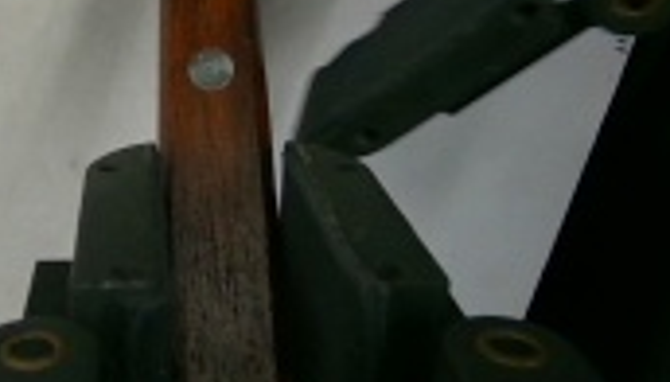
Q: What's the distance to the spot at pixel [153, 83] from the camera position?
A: 15.3 cm
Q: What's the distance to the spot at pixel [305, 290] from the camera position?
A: 8.3 cm
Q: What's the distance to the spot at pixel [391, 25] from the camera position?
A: 12.7 cm
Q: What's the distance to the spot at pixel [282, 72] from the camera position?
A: 15.9 cm
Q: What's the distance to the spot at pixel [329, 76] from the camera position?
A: 13.2 cm
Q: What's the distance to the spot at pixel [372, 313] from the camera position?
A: 7.1 cm
